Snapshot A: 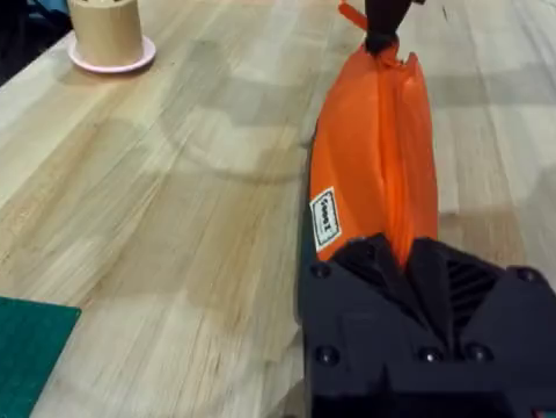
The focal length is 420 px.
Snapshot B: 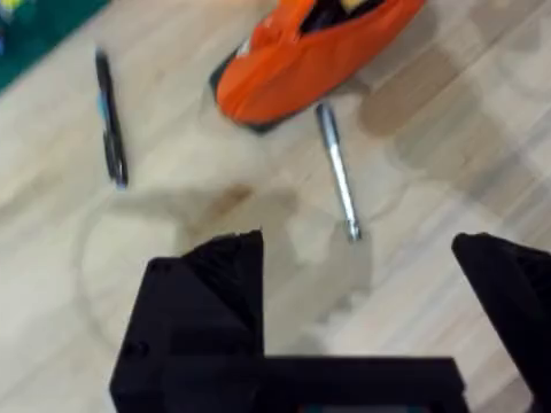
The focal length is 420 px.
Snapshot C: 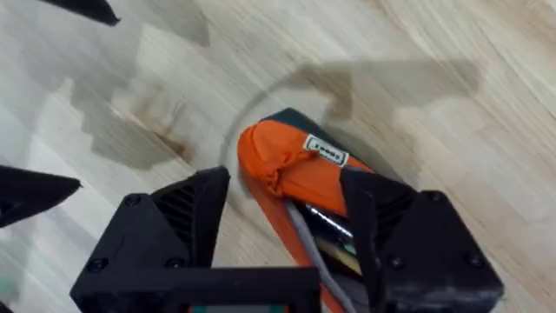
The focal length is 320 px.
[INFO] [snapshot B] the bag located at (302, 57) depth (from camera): 33.8 cm
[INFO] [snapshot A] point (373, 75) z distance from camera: 25.7 cm
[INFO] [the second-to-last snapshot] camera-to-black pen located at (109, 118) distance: 38.4 cm
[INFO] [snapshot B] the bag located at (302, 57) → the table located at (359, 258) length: 20.0 cm
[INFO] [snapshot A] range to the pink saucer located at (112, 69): 39.9 cm
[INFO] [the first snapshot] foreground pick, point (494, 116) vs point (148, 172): Point (148, 172)
